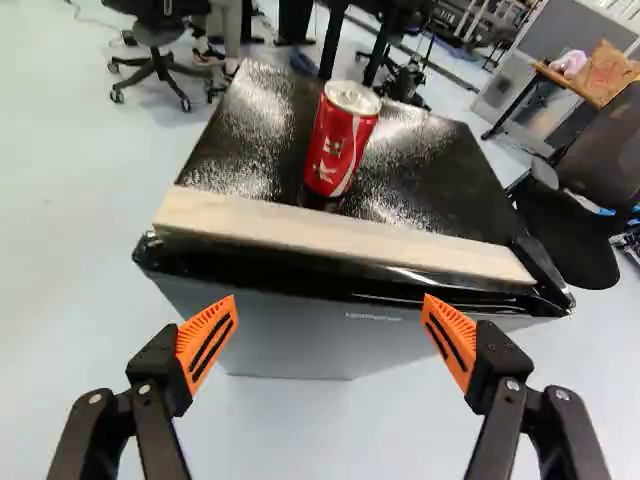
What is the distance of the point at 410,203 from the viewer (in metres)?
0.32

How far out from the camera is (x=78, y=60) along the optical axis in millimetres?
1586

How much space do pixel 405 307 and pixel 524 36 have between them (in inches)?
137.88

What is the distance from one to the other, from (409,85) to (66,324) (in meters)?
2.59

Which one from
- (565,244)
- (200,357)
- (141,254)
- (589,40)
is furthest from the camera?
(589,40)

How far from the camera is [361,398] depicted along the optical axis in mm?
898

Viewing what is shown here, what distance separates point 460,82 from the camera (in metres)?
3.51

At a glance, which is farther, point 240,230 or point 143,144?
point 143,144

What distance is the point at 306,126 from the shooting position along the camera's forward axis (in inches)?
13.79

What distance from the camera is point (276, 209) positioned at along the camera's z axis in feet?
0.81

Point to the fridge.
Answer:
(291, 340)

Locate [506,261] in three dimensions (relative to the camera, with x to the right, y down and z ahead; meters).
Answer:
(0.224, 0.016, 0.300)

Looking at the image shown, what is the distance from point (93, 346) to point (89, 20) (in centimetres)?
290.9

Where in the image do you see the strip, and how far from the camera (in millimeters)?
(330,235), 248 millimeters

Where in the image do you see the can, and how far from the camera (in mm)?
[340, 146], 230 mm

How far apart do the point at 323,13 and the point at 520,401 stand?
200.34 inches

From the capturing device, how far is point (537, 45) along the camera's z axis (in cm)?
226.7

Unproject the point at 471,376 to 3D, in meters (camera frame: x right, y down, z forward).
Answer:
(0.071, 0.064, 0.119)

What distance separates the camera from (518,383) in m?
0.11

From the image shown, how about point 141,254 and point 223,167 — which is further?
point 223,167
